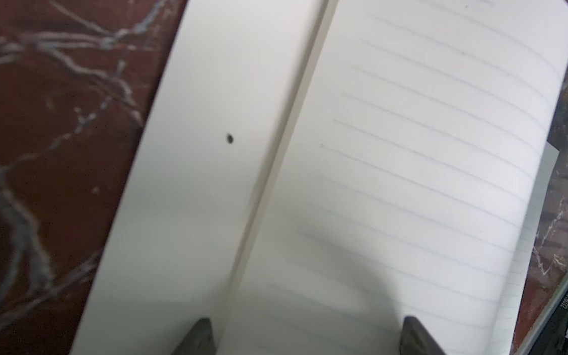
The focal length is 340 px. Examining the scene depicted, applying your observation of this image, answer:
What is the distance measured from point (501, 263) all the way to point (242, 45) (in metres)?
0.100

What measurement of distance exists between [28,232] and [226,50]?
5.8cm

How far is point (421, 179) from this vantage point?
96 millimetres

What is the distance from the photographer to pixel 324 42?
9.8 centimetres

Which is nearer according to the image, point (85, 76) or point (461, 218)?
point (85, 76)

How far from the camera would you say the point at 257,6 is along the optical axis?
0.091 meters

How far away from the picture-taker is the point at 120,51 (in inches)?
2.95

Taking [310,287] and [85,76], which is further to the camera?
[310,287]

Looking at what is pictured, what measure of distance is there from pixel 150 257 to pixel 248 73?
2.04 inches

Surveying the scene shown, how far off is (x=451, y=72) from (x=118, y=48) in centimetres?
8.8

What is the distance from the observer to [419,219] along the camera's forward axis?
9.7 cm

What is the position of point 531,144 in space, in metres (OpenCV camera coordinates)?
(0.080, -0.010, 0.103)

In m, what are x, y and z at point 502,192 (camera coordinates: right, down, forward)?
(0.067, 0.004, 0.100)

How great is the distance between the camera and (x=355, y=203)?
97 mm

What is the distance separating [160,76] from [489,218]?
10.0 cm

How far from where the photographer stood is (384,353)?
100 mm

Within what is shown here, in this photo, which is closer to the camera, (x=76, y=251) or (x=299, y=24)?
(x=76, y=251)

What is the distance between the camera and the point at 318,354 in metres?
0.100

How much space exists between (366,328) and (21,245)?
3.35 inches

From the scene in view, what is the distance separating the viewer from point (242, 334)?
102 mm

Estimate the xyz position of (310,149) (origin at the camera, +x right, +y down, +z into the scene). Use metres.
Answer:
(0.008, -0.008, 0.098)
